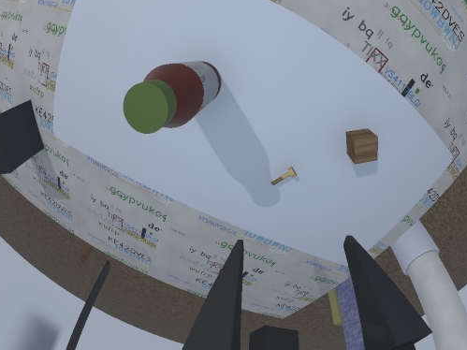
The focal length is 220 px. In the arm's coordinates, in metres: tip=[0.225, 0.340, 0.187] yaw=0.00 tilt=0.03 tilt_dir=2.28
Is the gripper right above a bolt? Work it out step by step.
Bolt: at (285, 176)
Going straight down, the gripper lands at: (282, 153)
Error right in the image ≈ 0.005 m
Error up in the image ≈ -0.025 m
Image right, in the arm's axes = (cos(yaw), sin(yaw)) = (cos(0.00), sin(0.00)) = (1.000, 0.000)
Image up, in the arm's axes = (-sin(yaw), cos(yaw)) = (0.000, 1.000)
Move = error right × image right + error up × image up = 0.005 × (1.000, 0.000) + (-0.025) × (0.000, 1.000) = (0.005, -0.025) m
Target = tip + move = (0.225, 0.340) + (0.005, -0.025) = (0.230, 0.315) m
Length of the move = √(0.005² + (-0.025)²) = 0.025 m
Lined up (within 0.02 m)? 0.025 ≥ 0.02, so no
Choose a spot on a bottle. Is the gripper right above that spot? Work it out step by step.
Bottle: at (170, 95)
Going straight down, the gripper lands at: (282, 153)
Error right in the image ≈ -0.069 m
Error up in the image ≈ 0.086 m
Image right, in the arm's axes = (cos(yaw), sin(yaw)) = (cos(0.00), sin(0.00)) = (1.000, 0.000)
Image up, in the arm's axes = (-sin(yaw), cos(yaw)) = (0.000, 1.000)
Move = error right × image right + error up × image up = -0.069 × (1.000, 0.000) + 0.086 × (0.000, 1.000) = (-0.069, 0.086) m
Target = tip + move = (0.225, 0.340) + (-0.069, 0.086) = (0.156, 0.426) m
Length of the move = √((-0.069)² + 0.086²) = 0.110 m
Lined up (within 0.02 m)? 0.110 ≥ 0.02, so no
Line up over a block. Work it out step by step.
Block: at (362, 146)
Going straight down, the gripper lands at: (282, 153)
Error right in the image ≈ 0.081 m
Error up in the image ≈ 0.021 m
Image right, in the arm's axes = (cos(yaw), sin(yaw)) = (cos(0.00), sin(0.00)) = (1.000, 0.000)
Image up, in the arm's axes = (-sin(yaw), cos(yaw)) = (0.000, 1.000)
Move = error right × image right + error up × image up = 0.081 × (1.000, 0.000) + 0.021 × (0.000, 1.000) = (0.081, 0.021) m
Target = tip + move = (0.225, 0.340) + (0.081, 0.021) = (0.306, 0.361) m
Length of the move = √(0.081² + 0.021²) = 0.084 m
Lined up before moving (within 0.02 m)? 0.084 ≥ 0.02, so no
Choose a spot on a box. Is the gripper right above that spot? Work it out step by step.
Box: at (26, 141)
Going straight down, the gripper lands at: (282, 153)
Error right in the image ≈ -0.387 m
Error up in the image ≈ 0.063 m
Image right, in the arm's axes = (cos(yaw), sin(yaw)) = (cos(0.00), sin(0.00)) = (1.000, 0.000)
Image up, in the arm's axes = (-sin(yaw), cos(yaw)) = (0.000, 1.000)
Move = error right × image right + error up × image up = -0.387 × (1.000, 0.000) + 0.063 × (0.000, 1.000) = (-0.387, 0.063) m
Target = tip + move = (0.225, 0.340) + (-0.387, 0.063) = (-0.162, 0.403) m
Length of the move = √((-0.387)² + 0.063²) = 0.392 m
Lined up (within 0.02 m)? 0.392 ≥ 0.02, so no
